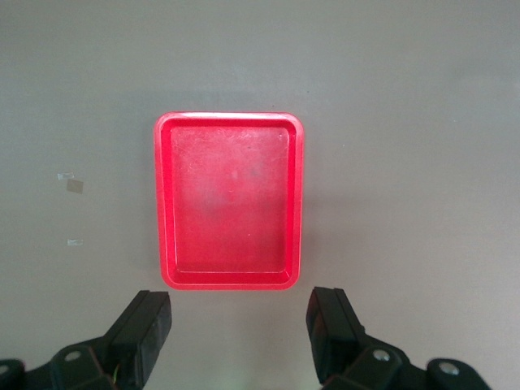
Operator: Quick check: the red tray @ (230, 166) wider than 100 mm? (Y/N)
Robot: Y
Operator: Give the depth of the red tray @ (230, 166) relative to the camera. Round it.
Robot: 59 cm
